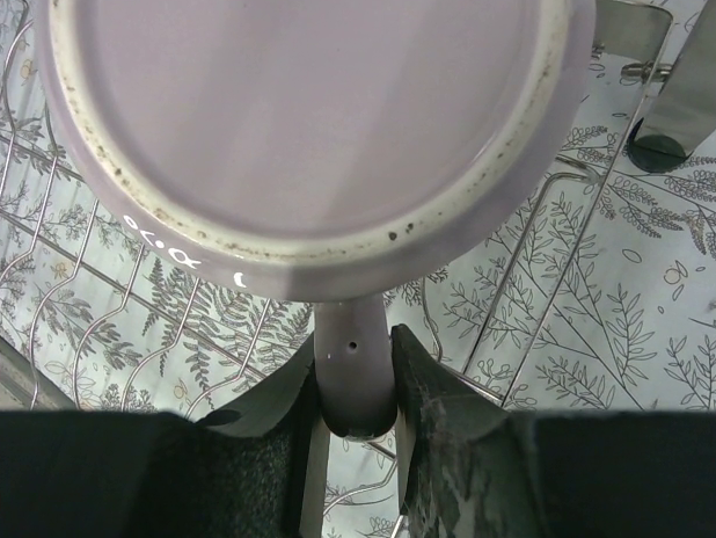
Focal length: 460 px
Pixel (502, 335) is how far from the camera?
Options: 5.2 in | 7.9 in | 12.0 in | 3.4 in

7.9 in

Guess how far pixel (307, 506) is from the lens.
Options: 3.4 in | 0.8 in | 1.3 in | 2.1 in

3.4 in

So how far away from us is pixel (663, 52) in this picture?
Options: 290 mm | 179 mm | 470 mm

179 mm

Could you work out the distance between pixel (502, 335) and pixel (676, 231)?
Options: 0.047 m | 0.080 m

0.080 m

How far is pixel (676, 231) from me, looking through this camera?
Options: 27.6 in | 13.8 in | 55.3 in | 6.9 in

6.9 in

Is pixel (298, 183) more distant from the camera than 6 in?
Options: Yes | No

No

